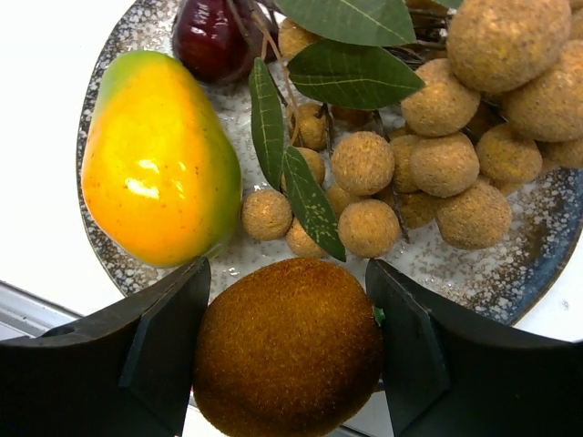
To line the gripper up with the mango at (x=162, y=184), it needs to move 1.9 in to the left.
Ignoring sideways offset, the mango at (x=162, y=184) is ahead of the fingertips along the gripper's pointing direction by 0.8 in.
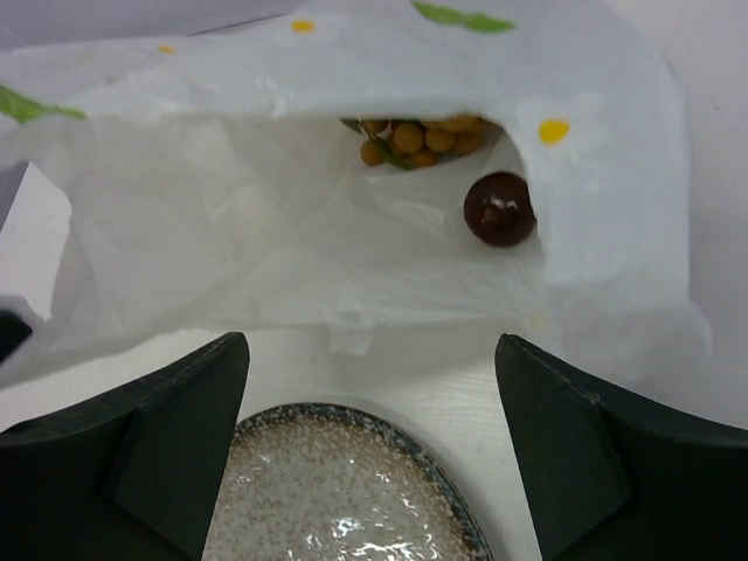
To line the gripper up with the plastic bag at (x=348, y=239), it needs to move 0.8 in to the left.
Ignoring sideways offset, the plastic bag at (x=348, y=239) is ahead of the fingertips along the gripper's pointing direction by 8.2 in.
